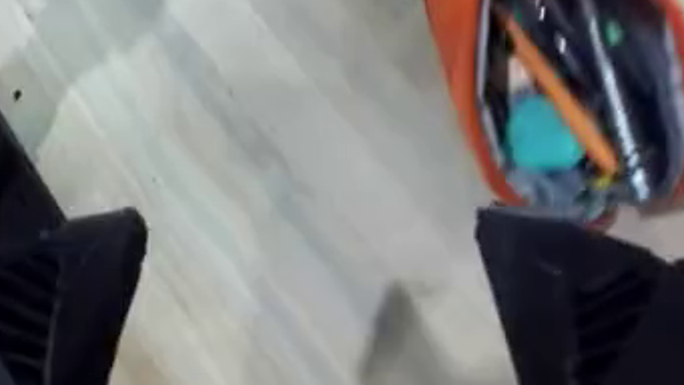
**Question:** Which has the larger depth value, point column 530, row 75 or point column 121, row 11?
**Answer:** Point column 121, row 11

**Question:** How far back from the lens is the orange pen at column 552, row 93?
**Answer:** 38.1 cm

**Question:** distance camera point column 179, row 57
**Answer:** 50.0 cm

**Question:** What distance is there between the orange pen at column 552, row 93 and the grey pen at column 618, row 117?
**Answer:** 3.5 cm

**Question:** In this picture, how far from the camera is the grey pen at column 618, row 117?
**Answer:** 36.5 cm

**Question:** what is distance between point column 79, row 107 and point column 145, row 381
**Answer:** 19.9 cm

